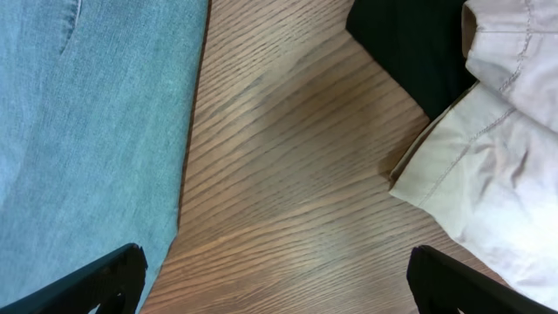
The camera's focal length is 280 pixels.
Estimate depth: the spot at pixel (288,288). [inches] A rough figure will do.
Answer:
Roughly 12 in from the viewpoint.
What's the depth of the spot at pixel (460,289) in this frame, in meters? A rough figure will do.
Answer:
Close to 0.07 m.
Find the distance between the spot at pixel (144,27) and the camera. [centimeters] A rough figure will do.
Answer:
The camera is 23 cm from the spot at pixel (144,27).
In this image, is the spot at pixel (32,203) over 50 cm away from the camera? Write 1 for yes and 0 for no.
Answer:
0
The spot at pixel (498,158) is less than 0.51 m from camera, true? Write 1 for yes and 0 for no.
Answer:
1
